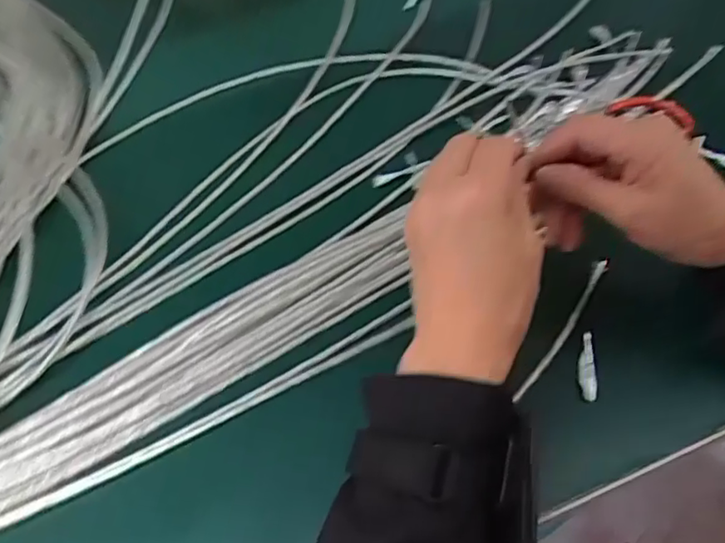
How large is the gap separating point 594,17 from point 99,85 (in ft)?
1.561

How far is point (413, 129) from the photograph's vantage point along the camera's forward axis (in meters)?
0.521

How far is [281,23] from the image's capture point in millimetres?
831

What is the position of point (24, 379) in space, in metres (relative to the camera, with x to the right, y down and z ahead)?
(-0.224, 0.072, 0.429)

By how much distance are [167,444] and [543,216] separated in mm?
264

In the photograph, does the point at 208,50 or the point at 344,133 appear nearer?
the point at 344,133

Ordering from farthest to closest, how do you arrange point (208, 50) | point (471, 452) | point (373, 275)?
point (208, 50), point (373, 275), point (471, 452)

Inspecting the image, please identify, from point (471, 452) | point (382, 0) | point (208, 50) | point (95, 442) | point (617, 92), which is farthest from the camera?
point (208, 50)

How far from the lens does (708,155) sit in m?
0.477

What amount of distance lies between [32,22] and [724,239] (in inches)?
27.20

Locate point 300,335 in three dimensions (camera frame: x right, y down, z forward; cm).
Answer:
(-4.1, 4.3, 43.0)

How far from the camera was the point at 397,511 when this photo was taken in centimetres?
28.9

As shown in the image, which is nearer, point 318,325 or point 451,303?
point 451,303

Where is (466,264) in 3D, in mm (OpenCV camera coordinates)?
(50, -3, 310)

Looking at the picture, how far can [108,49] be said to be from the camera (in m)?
0.940

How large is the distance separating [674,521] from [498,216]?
1.422 ft

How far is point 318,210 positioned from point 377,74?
159mm

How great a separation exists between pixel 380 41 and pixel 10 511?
755 mm

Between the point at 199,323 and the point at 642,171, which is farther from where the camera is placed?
the point at 199,323

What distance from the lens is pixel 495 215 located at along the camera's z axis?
1.033ft

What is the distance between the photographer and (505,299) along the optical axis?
31.2 centimetres

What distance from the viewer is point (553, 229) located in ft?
1.267

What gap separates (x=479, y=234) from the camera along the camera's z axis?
1.014 ft
